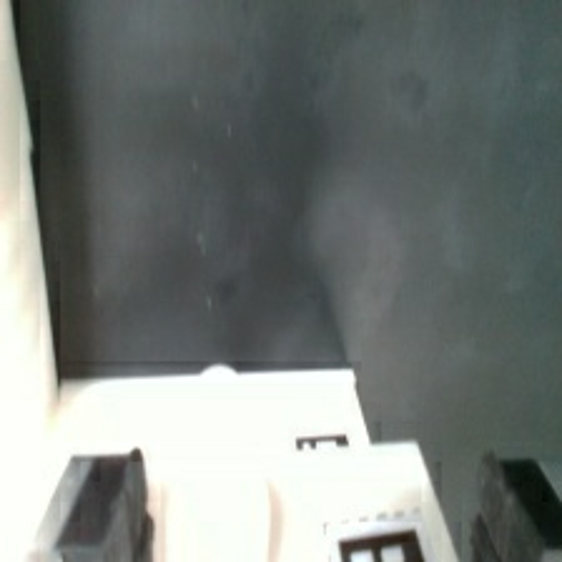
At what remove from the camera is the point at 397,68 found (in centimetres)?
13.3

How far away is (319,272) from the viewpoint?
0.150 metres

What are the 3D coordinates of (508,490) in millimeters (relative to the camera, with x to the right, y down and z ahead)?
(44, 24, 78)

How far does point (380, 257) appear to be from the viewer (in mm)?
153

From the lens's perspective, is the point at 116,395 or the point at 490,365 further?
the point at 490,365

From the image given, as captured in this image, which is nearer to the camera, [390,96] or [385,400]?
[390,96]

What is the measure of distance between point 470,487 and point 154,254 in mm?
167

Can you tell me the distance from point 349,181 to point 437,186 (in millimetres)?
34

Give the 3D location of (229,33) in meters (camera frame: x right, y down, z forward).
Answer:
(-0.017, -0.042, 0.121)

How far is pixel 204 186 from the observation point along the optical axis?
0.133m

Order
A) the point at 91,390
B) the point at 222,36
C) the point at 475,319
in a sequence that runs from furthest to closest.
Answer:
the point at 475,319
the point at 91,390
the point at 222,36

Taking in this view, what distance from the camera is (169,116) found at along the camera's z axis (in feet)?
0.410

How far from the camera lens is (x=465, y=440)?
19.1 centimetres

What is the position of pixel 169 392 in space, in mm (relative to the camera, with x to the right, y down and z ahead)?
(-44, 25, 150)

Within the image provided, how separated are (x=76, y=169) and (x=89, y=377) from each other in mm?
46

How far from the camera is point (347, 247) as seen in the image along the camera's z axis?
5.88 inches

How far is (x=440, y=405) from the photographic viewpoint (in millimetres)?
182

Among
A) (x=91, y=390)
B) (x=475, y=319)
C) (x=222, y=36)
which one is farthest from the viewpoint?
(x=475, y=319)

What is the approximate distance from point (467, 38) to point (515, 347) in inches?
3.47

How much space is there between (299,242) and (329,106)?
3.0cm

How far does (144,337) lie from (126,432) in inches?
0.78

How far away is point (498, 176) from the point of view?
0.498 ft
